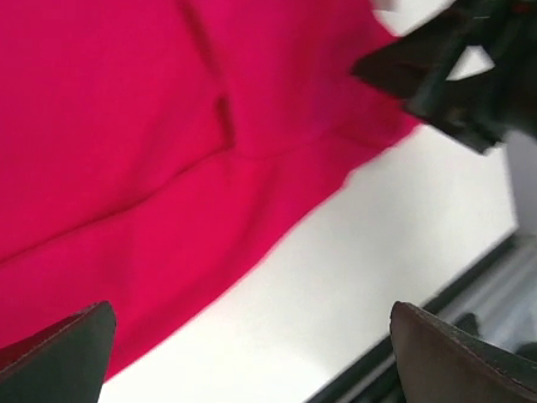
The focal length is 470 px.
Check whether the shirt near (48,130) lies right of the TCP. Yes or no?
no
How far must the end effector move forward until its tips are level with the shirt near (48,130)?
approximately 14.9 cm
